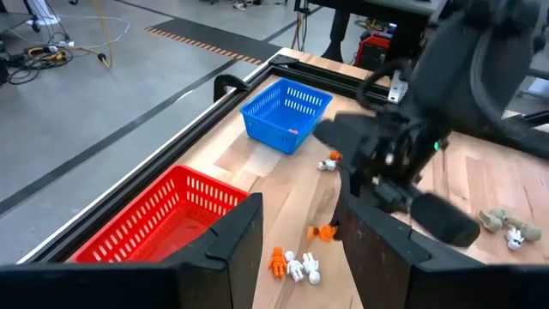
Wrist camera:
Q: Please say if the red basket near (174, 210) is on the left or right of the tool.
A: The red basket near (174, 210)? left.
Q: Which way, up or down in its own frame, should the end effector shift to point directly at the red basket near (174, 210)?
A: Go down.
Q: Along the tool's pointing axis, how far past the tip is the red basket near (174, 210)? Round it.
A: Close to 0.22 m.
